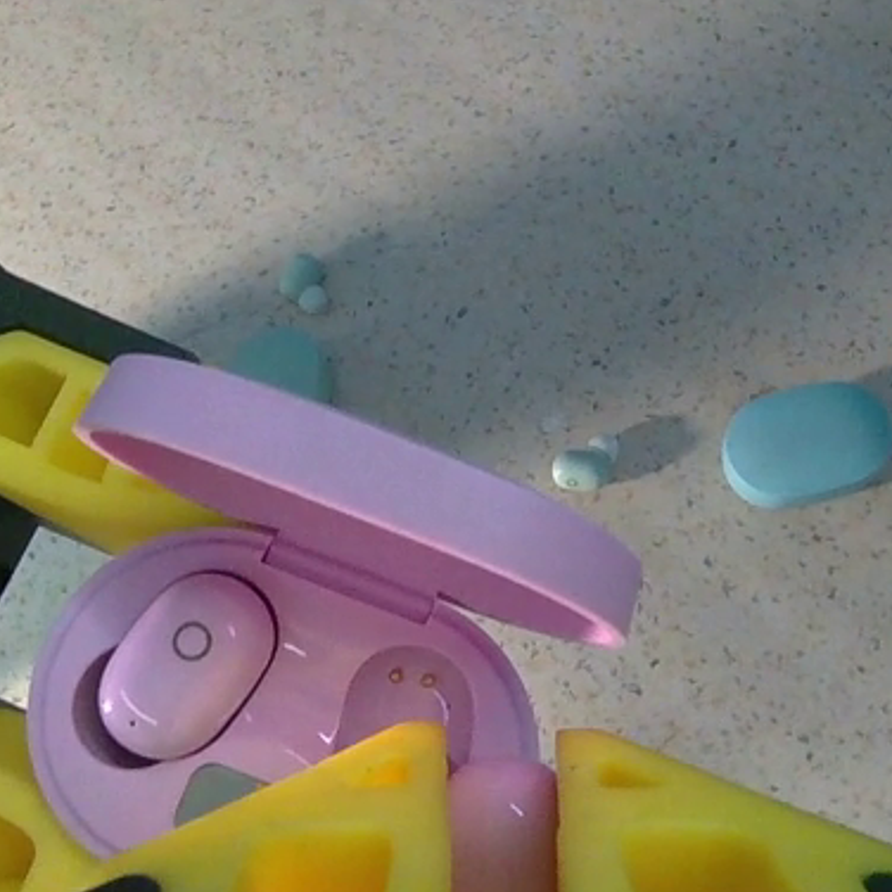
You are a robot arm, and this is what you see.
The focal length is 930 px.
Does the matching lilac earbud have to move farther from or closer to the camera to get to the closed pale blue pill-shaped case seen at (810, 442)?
Farther

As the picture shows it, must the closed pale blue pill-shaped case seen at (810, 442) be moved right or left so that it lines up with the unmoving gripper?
Left

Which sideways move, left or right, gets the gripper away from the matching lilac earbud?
Right

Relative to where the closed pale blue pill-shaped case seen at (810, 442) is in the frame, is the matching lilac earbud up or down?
Down

